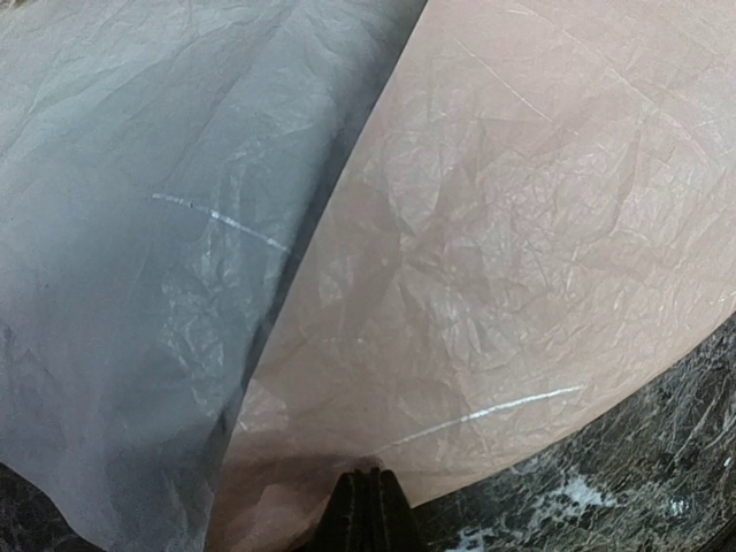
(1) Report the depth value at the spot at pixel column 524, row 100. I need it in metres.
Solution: Estimated at 0.104 m.
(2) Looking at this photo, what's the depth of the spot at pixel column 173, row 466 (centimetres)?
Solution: 8.9 cm, roughly.
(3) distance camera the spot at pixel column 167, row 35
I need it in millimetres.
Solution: It's roughly 96 mm from the lens.
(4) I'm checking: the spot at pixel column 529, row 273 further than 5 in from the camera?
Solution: No
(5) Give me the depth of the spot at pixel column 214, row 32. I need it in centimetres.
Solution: That's 9.7 cm.
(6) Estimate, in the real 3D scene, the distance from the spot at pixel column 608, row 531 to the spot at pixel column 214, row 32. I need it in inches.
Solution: Looks like 8.3 in.
